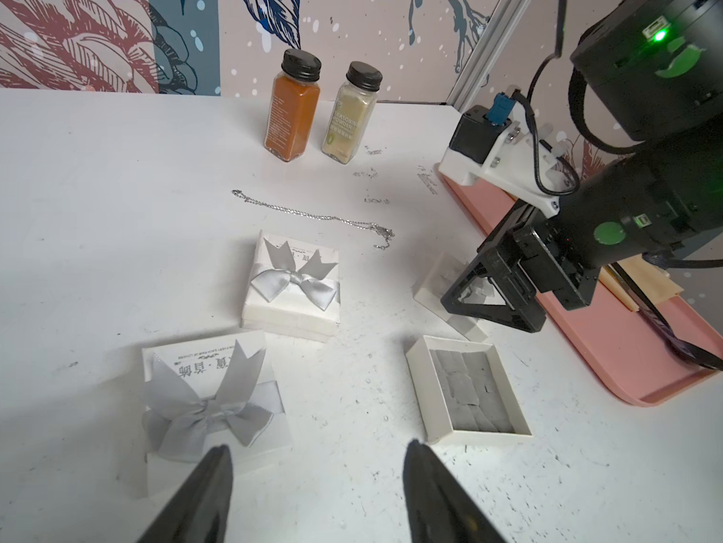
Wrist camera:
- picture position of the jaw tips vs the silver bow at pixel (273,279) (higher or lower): lower
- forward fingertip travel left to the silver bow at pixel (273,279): 15.2 centimeters
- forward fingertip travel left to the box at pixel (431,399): 11.6 centimeters
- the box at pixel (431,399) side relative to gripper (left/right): right
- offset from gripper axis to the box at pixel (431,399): 8.7 centimeters right, 10.0 centimeters down
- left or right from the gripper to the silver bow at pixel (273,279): left
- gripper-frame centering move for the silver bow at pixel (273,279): 3.3 centimeters left, 2.1 centimeters down
